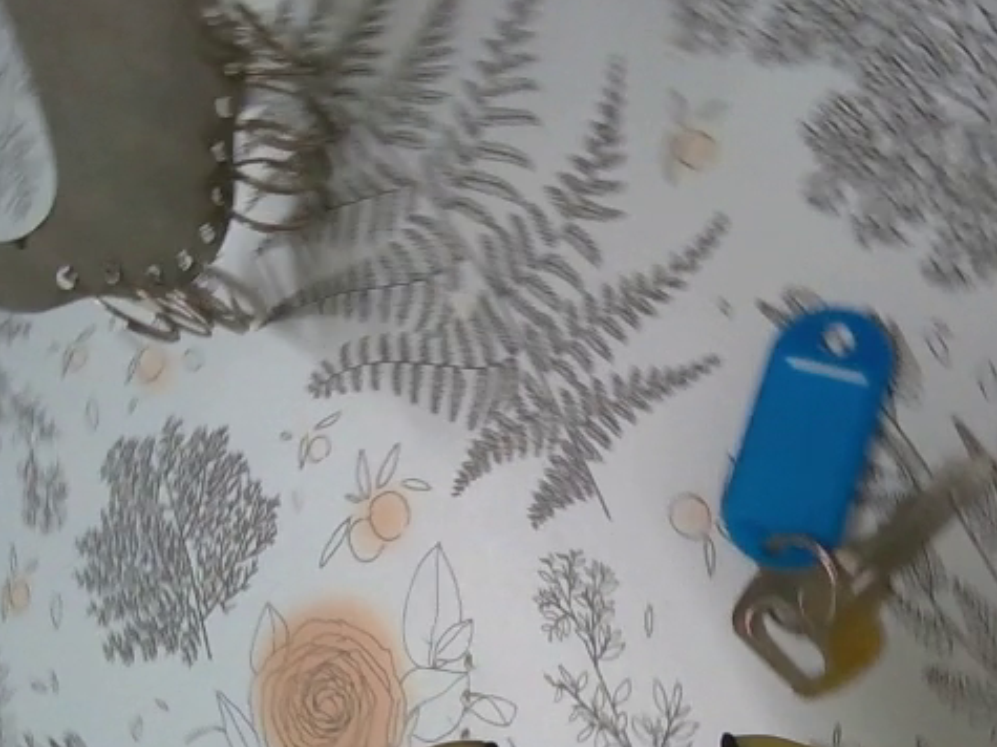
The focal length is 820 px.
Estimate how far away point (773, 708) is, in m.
0.15
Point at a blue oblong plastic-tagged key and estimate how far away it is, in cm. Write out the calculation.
Pixel: (800, 456)
Opposite edges: (767, 566), (850, 310)
Size in pixels = sqrt((850 - 767)^2 + (566 - 310)^2) = 269 px
Real size ≈ 4.9 cm
Depth = focal length * real size / size in pixels = 820 * 4.9 / 269 = 14.9 cm
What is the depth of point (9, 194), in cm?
23.0
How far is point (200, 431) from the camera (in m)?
0.20
